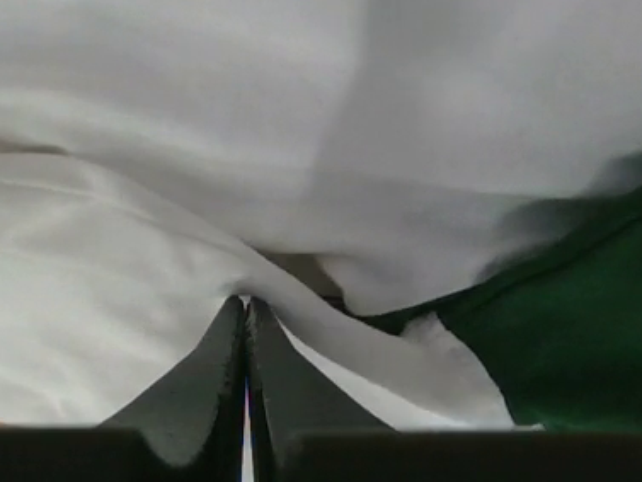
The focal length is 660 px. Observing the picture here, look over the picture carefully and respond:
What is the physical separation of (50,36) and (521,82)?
3.49 inches

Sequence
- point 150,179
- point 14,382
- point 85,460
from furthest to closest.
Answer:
point 14,382 → point 150,179 → point 85,460

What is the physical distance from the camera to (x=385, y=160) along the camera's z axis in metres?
0.136

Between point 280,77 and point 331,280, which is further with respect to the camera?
point 331,280

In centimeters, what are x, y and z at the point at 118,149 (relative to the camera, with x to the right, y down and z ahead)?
(-4.2, -1.9, 13.4)

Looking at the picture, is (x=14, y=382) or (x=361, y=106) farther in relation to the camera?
(x=14, y=382)

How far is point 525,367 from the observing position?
0.156 m

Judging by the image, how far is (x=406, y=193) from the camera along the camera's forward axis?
0.460 ft

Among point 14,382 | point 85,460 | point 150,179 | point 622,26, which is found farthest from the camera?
point 14,382

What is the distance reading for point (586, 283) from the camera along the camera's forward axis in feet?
0.463

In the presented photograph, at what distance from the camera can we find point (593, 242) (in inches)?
5.34

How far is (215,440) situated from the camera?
7.5 cm

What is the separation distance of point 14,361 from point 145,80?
0.099 meters

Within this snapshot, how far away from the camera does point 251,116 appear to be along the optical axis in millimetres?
129

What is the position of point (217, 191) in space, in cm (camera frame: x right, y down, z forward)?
(-2.2, -1.1, 14.1)

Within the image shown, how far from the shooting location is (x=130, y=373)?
0.171 meters

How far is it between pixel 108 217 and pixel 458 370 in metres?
0.087

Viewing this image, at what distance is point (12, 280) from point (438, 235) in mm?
103

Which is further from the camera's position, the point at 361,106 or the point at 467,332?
the point at 467,332

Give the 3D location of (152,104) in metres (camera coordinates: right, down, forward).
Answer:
(-0.033, -0.027, 0.128)

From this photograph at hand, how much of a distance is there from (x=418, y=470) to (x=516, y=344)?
126 millimetres

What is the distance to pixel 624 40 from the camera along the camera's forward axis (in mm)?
119

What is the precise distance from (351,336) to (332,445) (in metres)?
0.116
